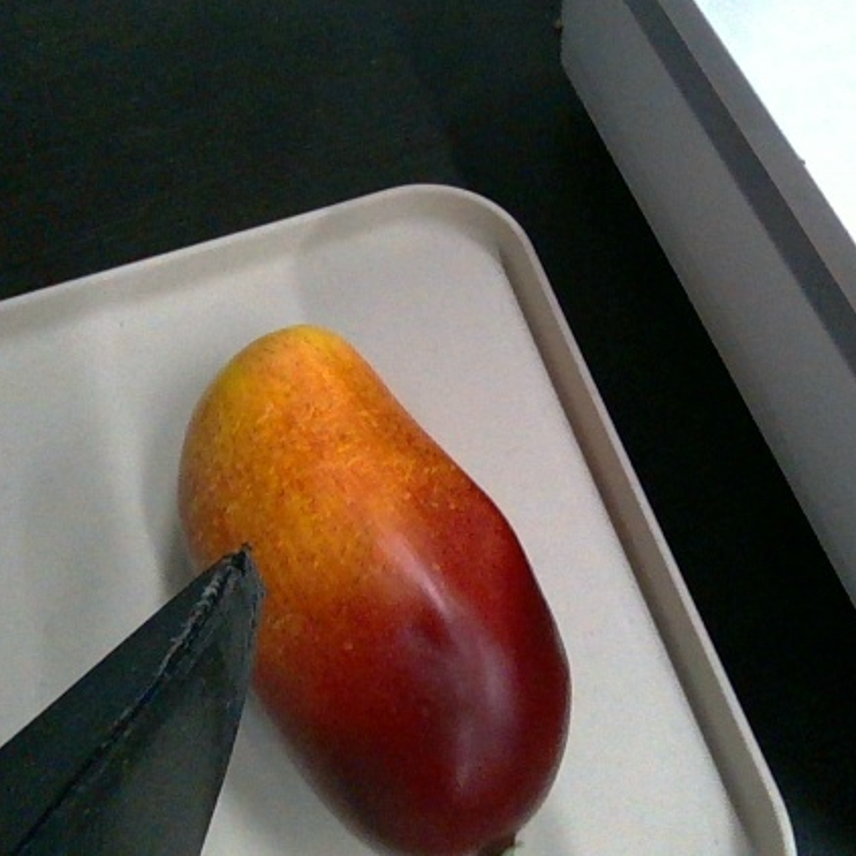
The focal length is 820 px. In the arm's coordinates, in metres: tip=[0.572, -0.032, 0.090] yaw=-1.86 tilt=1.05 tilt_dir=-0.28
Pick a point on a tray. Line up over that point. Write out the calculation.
Tray: pixel (9, 493)
Spot straight below the gripper: (570, 672)
Error right in the image ≈ -0.143 m
Error up in the image ≈ 0.054 m
Image right, in the arm's axes = (cos(yaw), sin(yaw)) = (cos(-1.86), sin(-1.86)) = (-0.285, -0.958)
Image up, in the arm's axes = (-sin(yaw), cos(yaw)) = (0.958, -0.285)
Move = error right × image right + error up × image up = -0.143 × (-0.285, -0.958) + 0.054 × (0.958, -0.285) = (0.092, 0.122) m
Target = tip + move = (0.572, -0.032) + (0.092, 0.122) = (0.664, 0.090) m
Distance to move = √(0.092² + 0.122²) = 0.153 m
Already lined up (within 0.02 m)? 0.153 ≥ 0.02, so no
